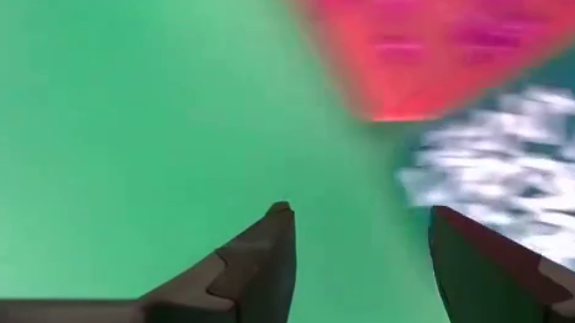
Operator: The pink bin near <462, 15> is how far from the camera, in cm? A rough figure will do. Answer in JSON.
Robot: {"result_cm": 24}
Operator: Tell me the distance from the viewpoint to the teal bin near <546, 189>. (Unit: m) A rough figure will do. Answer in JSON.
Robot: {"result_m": 0.23}
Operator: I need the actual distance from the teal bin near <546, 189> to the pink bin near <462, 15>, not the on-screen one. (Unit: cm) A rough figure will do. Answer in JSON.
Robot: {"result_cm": 12}
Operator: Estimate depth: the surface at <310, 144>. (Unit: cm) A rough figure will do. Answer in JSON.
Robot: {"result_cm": 26}
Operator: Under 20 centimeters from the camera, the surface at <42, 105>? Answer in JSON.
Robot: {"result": false}
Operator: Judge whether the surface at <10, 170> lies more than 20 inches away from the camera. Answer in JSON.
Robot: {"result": false}
